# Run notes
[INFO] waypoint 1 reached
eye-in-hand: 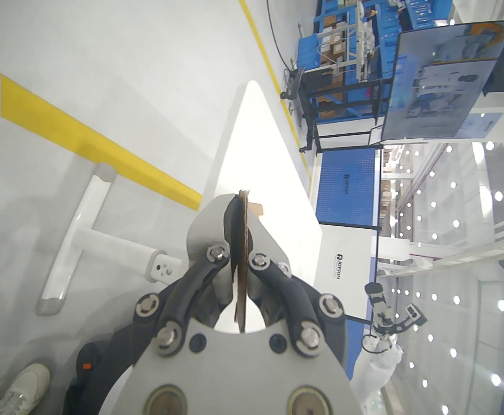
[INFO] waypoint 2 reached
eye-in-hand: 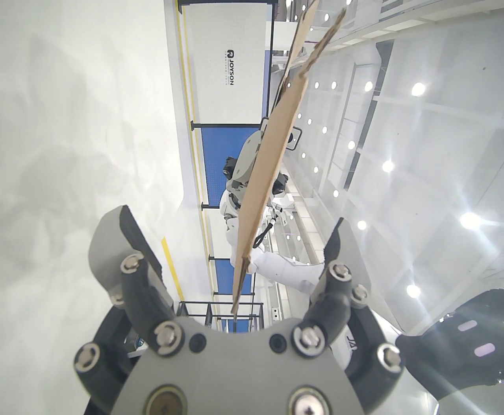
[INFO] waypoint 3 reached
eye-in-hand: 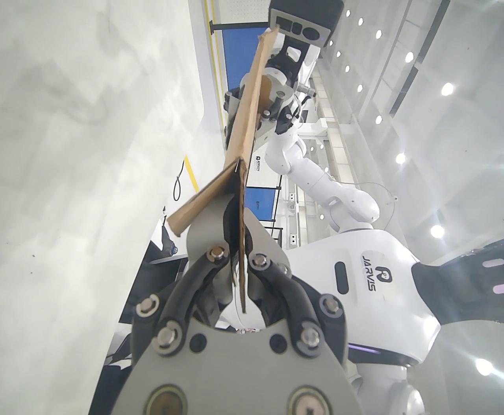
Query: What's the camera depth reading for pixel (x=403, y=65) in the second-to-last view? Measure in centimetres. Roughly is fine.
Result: Roughly 315 centimeters
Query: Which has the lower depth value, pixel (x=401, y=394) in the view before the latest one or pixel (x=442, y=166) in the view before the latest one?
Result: Pixel (x=401, y=394) in the view before the latest one
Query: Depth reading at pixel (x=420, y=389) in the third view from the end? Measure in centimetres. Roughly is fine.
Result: Roughly 397 centimeters
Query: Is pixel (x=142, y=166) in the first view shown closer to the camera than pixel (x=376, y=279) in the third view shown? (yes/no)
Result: No
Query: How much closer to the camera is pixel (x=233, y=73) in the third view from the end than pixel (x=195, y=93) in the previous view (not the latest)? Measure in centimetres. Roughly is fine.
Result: 139 centimeters
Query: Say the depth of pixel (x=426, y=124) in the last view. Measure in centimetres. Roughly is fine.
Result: Roughly 317 centimeters
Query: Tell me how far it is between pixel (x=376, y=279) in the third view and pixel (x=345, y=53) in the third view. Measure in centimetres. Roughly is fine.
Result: Roughly 713 centimeters
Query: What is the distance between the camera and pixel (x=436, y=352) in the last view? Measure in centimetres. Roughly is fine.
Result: Roughly 267 centimeters
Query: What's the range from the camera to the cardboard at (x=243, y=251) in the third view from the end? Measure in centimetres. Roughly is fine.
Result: Roughly 11 centimeters
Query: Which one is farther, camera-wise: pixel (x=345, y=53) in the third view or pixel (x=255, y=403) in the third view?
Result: Pixel (x=345, y=53) in the third view
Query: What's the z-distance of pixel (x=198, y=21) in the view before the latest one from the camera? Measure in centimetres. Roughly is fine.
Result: Roughly 216 centimeters
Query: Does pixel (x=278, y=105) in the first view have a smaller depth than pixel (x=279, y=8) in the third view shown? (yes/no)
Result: No
